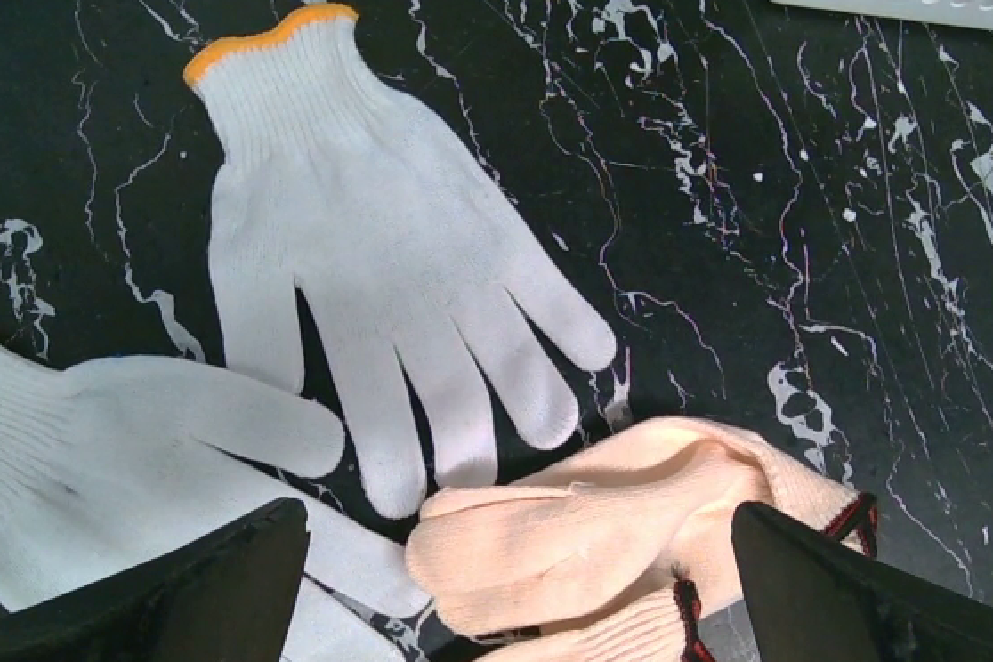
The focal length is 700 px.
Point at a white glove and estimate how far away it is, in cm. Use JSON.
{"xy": [351, 200], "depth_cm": 29.5}
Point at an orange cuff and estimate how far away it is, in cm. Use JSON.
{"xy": [228, 43], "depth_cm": 29.1}
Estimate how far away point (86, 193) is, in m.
0.29
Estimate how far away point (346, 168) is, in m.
0.29
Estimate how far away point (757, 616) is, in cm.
13.5
